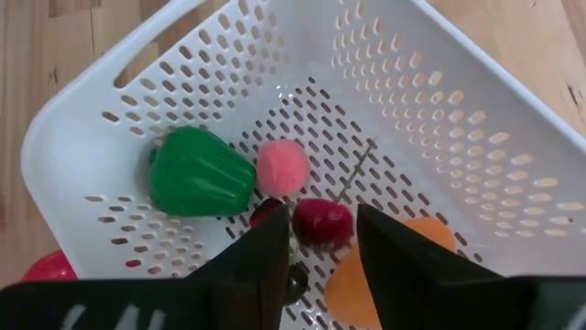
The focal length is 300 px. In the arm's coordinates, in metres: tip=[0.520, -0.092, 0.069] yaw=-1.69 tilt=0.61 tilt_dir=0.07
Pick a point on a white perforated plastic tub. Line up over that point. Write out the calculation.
White perforated plastic tub: at (476, 118)
Where the gripper would land: (331, 223)
Error right in the picture ≈ 0.058 m
Error up in the picture ≈ 0.037 m
Picture right, in the arm's axes = (cos(yaw), sin(yaw)) = (cos(-1.69), sin(-1.69)) = (-0.119, -0.993)
Picture up, in the arm's axes = (-sin(yaw), cos(yaw)) = (0.993, -0.119)
Move = error right × picture right + error up × picture up = 0.058 × (-0.119, -0.993) + 0.037 × (0.993, -0.119) = (0.030, -0.062) m
Target = tip + move = (0.520, -0.092) + (0.030, -0.062) = (0.550, -0.154) m
Length of the move = √(0.030² + (-0.062)²) = 0.069 m
Lined up already (within 0.02 m)? 0.069 ≥ 0.02, so no
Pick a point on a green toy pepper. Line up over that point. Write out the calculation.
Green toy pepper: at (197, 172)
Where the gripper would land: (331, 223)
Error right in the picture ≈ -0.065 m
Error up in the picture ≈ 0.022 m
Picture right, in the arm's axes = (cos(yaw), sin(yaw)) = (cos(-1.69), sin(-1.69)) = (-0.119, -0.993)
Picture up, in the arm's axes = (-sin(yaw), cos(yaw)) = (0.993, -0.119)
Move = error right × picture right + error up × picture up = -0.065 × (-0.119, -0.993) + 0.022 × (0.993, -0.119) = (0.030, 0.062) m
Target = tip + move = (0.520, -0.092) + (0.030, 0.062) = (0.550, -0.030) m
Length of the move = √(0.030² + 0.062²) = 0.069 m
Lined up already (within 0.02 m)? 0.069 ≥ 0.02, so no
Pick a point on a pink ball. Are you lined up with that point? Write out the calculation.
Pink ball: at (281, 166)
Where the gripper would land: (331, 223)
Error right in the picture ≈ -0.026 m
Error up in the picture ≈ 0.028 m
Picture right, in the arm's axes = (cos(yaw), sin(yaw)) = (cos(-1.69), sin(-1.69)) = (-0.119, -0.993)
Picture up, in the arm's axes = (-sin(yaw), cos(yaw)) = (0.993, -0.119)
Move = error right × picture right + error up × picture up = -0.026 × (-0.119, -0.993) + 0.028 × (0.993, -0.119) = (0.031, 0.022) m
Target = tip + move = (0.520, -0.092) + (0.031, 0.022) = (0.551, -0.070) m
Length of the move = √(0.031² + 0.022²) = 0.038 m
Lined up (within 0.02 m)? 0.038 ≥ 0.02, so no
